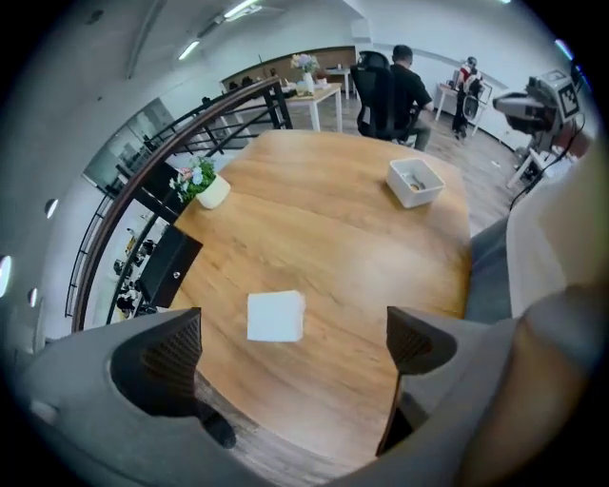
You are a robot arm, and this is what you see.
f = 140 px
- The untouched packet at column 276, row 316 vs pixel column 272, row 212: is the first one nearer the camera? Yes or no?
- yes
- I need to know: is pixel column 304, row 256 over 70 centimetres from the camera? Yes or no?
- no
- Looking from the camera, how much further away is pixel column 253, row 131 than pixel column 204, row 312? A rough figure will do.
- 133 centimetres
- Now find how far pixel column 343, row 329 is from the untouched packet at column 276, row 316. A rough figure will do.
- 13 centimetres
